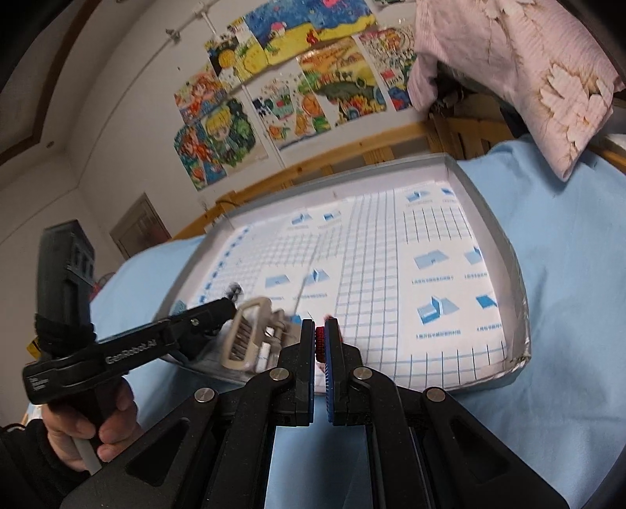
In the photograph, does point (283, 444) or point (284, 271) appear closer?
point (283, 444)

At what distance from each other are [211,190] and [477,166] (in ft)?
4.129

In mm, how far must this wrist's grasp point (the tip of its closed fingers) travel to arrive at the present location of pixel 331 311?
50

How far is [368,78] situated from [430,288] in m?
0.948

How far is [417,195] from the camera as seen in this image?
0.238 metres

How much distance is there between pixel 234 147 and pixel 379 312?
3.714 ft

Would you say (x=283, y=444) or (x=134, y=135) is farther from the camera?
(x=134, y=135)

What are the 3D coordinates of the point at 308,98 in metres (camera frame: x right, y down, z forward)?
(-0.025, -0.682, 0.826)

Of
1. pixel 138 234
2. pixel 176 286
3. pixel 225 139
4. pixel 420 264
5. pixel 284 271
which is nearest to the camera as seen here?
pixel 420 264

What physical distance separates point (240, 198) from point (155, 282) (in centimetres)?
87.0

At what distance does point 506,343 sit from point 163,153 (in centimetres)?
158.3

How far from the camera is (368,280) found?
0.185 m

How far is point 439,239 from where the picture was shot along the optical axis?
18.2 centimetres

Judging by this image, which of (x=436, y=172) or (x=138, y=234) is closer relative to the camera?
(x=436, y=172)

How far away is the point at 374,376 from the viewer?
0.077m

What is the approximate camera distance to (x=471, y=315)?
12.6 centimetres

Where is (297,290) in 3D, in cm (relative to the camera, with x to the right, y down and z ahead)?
(-1.5, 2.3, 21.2)

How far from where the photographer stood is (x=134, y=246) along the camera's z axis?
167.5 centimetres

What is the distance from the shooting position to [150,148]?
109.6 cm

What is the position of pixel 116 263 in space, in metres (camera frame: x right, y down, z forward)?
(-2.094, -0.009, 1.893)

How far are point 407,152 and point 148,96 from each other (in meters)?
1.452

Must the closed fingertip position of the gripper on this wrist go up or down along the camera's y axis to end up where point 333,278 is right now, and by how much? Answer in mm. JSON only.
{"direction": "up", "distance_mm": 24}

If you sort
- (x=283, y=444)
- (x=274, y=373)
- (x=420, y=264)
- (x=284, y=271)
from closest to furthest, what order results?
1. (x=274, y=373)
2. (x=283, y=444)
3. (x=420, y=264)
4. (x=284, y=271)

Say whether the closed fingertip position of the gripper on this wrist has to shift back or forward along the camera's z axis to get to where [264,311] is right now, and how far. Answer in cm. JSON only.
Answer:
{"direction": "forward", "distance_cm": 3.9}

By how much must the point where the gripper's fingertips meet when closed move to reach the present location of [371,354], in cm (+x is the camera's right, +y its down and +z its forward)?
(3.4, 2.0, 1.1)

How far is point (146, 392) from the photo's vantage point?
193 mm

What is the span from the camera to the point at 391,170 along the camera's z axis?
0.264m
